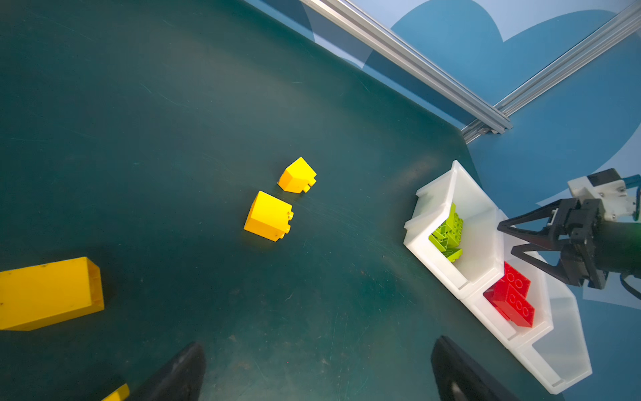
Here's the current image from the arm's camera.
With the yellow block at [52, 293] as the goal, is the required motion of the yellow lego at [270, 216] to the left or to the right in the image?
Left.

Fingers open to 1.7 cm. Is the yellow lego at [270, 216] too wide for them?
Yes.

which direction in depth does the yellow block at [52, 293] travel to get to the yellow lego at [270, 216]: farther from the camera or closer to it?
Farther.

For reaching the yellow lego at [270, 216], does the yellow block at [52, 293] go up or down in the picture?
Up.

